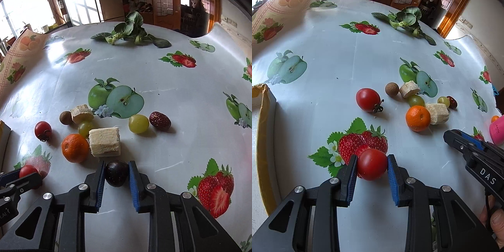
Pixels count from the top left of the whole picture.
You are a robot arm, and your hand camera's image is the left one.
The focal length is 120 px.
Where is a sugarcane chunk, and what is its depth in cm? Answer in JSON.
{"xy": [104, 142], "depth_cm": 12.5}
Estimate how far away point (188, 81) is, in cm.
17.9
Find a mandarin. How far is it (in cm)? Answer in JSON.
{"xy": [75, 148], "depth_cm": 12.9}
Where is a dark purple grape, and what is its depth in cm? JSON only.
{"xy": [117, 177], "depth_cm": 11.3}
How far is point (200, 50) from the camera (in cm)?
22.1
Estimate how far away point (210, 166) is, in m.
0.110
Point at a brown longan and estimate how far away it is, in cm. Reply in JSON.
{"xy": [65, 117], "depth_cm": 16.7}
